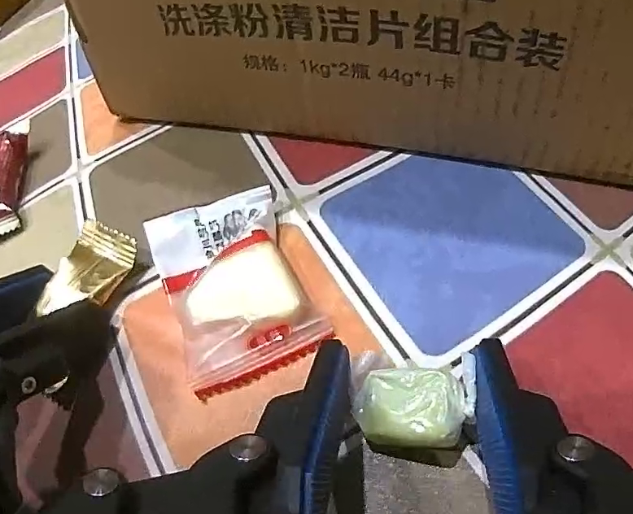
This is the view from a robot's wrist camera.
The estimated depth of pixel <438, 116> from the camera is 155 millimeters.
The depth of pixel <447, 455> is 116 millimeters.
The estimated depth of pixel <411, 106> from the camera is 155 millimeters.
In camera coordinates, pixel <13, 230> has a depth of 186 millimeters.
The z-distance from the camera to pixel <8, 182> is 189 millimeters.
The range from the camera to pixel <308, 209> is 169 millimeters.
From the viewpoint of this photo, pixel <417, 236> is 156 millimeters away.
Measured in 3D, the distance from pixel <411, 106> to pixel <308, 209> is 48 millimeters.
